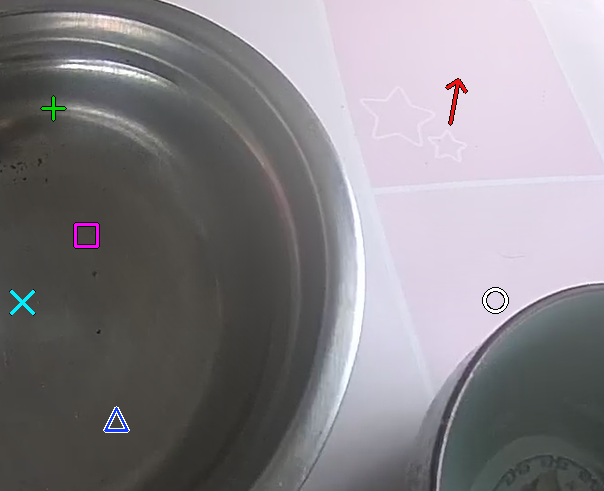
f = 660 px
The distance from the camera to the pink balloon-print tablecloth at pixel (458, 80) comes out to 24.8 centimeters.
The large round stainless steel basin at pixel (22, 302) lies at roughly 17.7 centimeters from the camera.
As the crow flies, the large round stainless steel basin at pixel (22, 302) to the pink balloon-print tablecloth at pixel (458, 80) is 17.3 centimeters.
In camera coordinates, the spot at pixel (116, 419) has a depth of 16.6 centimeters.
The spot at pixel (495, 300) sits 20.7 centimeters from the camera.
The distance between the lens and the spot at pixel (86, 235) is 18.6 centimeters.
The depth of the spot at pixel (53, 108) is 18.4 centimeters.
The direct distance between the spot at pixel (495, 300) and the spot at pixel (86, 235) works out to 12.8 centimeters.
